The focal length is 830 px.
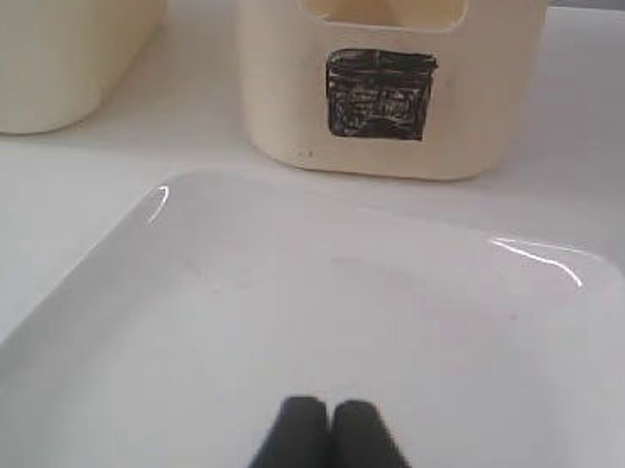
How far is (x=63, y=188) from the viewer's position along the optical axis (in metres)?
0.474

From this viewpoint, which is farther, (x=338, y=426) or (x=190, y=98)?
(x=190, y=98)

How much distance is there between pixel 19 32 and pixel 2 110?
0.057 meters

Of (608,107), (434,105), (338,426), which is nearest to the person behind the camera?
(338,426)

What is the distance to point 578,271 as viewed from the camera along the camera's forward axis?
1.257 ft

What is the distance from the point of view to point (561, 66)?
60.9 centimetres

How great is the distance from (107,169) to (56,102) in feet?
0.188

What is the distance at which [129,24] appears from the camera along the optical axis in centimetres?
57.8

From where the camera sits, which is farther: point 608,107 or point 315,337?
point 608,107

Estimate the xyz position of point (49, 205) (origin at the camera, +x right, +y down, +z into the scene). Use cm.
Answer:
(-14.3, -1.6, 46.0)

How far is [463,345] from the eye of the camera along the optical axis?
1.200ft

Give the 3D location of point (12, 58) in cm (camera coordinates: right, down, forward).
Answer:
(-16.9, -9.9, 47.7)

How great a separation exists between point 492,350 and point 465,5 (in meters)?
0.160

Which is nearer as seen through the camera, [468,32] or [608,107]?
[468,32]

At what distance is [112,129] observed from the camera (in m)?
0.531

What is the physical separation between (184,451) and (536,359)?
0.502ft

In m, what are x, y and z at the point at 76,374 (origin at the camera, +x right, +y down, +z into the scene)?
(-0.099, 0.059, 0.352)

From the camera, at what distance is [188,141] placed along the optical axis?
0.519 metres

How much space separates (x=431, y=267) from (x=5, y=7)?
0.266 meters

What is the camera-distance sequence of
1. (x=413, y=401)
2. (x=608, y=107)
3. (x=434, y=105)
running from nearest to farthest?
(x=413, y=401), (x=434, y=105), (x=608, y=107)

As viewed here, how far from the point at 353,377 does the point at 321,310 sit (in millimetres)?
45

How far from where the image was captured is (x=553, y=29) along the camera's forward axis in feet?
2.181

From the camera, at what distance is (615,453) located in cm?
31.4
